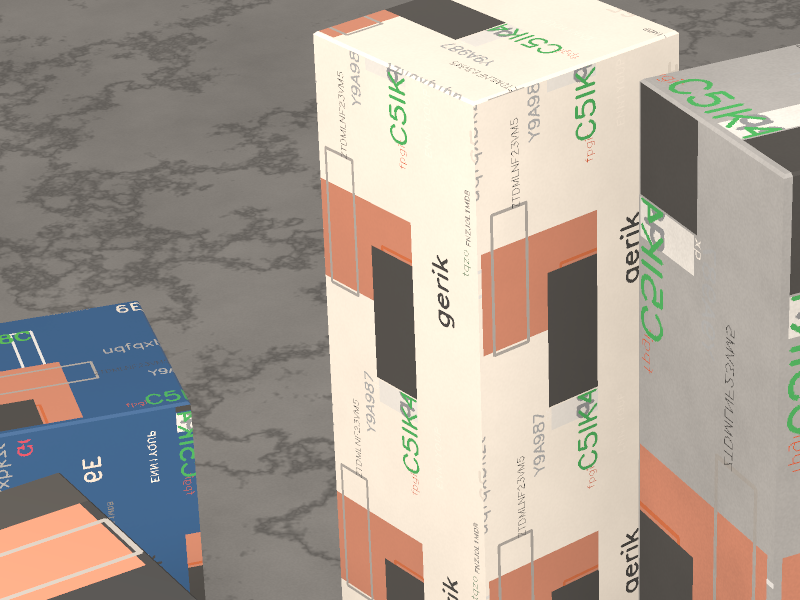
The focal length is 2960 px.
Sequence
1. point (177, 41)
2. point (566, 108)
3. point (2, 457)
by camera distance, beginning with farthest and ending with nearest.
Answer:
1. point (177, 41)
2. point (2, 457)
3. point (566, 108)

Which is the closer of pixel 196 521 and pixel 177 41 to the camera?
pixel 196 521

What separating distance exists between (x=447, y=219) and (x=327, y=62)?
59mm

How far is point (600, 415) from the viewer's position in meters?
0.843

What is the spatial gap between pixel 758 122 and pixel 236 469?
32.5 centimetres

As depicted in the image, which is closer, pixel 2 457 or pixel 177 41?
pixel 2 457

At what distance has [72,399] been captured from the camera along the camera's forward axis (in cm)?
90.1

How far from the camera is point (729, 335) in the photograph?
29.77 inches

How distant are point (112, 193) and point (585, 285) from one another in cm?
43.5

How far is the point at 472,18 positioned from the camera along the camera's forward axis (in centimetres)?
82.3

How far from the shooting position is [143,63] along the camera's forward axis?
1.344 meters

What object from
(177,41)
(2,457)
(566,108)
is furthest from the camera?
(177,41)

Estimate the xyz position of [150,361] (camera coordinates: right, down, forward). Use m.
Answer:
(-0.078, 0.019, 0.921)

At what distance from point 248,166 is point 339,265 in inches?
15.71

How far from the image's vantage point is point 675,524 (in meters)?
0.809

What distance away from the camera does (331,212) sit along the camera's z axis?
840 mm

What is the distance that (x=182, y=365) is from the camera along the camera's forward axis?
42.62 inches

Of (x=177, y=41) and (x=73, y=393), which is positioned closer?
(x=73, y=393)

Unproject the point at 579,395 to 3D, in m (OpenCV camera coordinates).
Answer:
(0.051, 0.027, 0.834)

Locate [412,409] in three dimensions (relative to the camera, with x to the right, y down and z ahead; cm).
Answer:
(0.4, 3.1, 83.8)

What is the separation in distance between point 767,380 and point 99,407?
0.239 meters

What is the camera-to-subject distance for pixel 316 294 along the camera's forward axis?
3.708ft

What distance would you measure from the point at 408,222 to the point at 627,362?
0.080 meters
